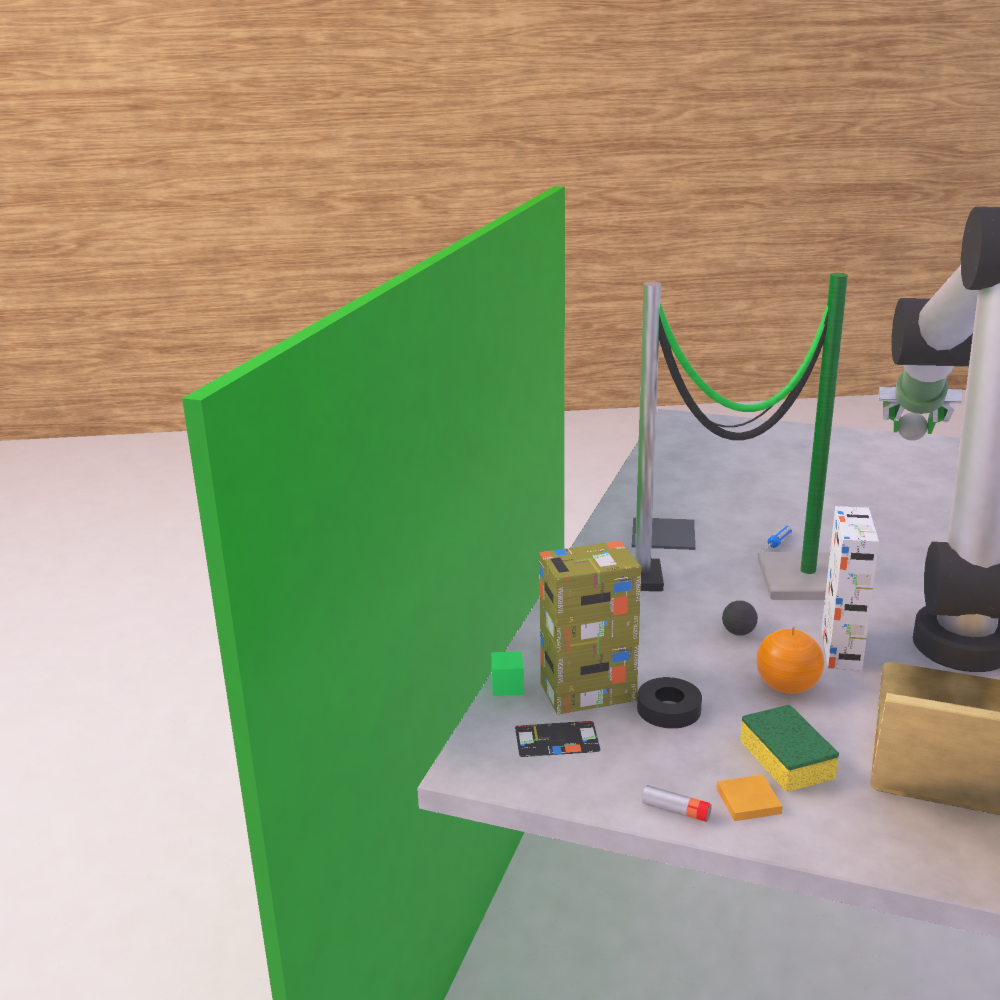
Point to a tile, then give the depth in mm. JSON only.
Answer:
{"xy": [670, 533], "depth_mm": 1628}

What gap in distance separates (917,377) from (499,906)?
1.232 m

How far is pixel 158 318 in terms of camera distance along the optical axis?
419.6cm

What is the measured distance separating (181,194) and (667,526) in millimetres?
2966

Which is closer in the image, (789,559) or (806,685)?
(806,685)

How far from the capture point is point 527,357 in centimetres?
192.2

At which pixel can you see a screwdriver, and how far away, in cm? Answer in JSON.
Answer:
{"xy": [778, 537], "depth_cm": 158.5}

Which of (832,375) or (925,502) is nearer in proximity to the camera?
(832,375)

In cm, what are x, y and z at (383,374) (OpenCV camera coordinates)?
(-14.3, -15.4, 138.2)

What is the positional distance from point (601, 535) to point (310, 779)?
0.558 meters

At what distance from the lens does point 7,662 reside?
2908 mm

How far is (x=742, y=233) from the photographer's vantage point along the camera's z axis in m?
4.255

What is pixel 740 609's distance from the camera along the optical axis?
1.361 meters

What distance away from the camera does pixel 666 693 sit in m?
1.257

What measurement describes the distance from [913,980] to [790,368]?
2.939 m

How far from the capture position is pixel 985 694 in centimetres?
123.8

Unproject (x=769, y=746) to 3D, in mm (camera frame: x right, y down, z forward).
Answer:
(271, 248, 1131)

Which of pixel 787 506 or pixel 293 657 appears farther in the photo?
pixel 787 506

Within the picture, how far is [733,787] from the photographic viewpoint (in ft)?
3.642
